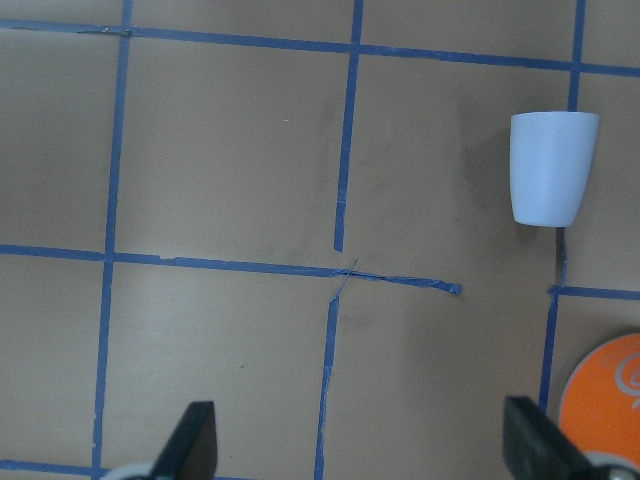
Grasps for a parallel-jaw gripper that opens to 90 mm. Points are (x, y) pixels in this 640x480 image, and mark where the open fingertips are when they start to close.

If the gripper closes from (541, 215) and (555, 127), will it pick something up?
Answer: No

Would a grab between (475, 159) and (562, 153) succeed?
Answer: No

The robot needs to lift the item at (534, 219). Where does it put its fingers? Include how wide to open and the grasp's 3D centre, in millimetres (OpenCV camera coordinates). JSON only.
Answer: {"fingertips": [[504, 171], [592, 172]], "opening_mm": 88, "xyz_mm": [224, -69, 457]}

